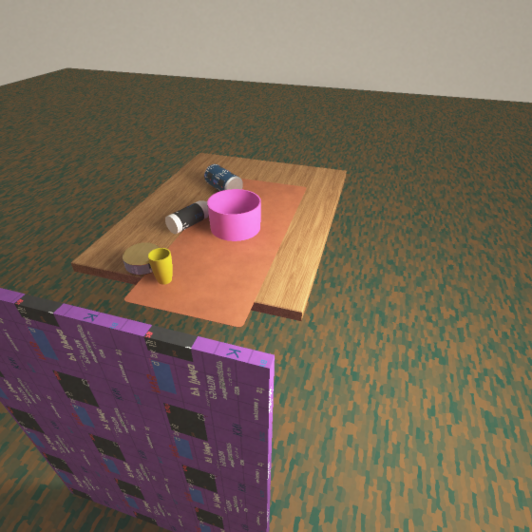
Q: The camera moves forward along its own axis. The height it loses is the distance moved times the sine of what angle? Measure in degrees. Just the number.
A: 38
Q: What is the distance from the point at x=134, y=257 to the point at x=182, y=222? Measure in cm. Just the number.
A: 17.2
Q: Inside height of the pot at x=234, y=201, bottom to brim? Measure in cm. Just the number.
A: 7.4
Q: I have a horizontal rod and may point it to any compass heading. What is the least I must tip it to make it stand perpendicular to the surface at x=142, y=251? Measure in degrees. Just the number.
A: 90
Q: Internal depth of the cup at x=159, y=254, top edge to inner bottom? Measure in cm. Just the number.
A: 6.2
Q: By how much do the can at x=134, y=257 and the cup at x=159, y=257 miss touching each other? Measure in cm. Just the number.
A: 1.7
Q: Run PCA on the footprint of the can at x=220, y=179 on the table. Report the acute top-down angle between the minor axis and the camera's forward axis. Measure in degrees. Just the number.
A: 52
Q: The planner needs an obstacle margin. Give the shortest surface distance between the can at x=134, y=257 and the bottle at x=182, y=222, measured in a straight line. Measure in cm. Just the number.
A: 8.7
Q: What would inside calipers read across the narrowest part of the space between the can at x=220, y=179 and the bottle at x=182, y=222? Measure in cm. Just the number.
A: 6.6
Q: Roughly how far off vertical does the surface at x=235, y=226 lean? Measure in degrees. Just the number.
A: 1
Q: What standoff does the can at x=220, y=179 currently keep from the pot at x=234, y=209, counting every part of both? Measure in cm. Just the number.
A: 8.5
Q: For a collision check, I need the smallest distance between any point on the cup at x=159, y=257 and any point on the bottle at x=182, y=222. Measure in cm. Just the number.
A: 15.0
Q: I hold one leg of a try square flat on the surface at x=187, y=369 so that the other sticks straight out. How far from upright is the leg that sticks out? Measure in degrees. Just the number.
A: 90
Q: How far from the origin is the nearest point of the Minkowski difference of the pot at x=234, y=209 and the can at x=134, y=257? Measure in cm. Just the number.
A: 14.9
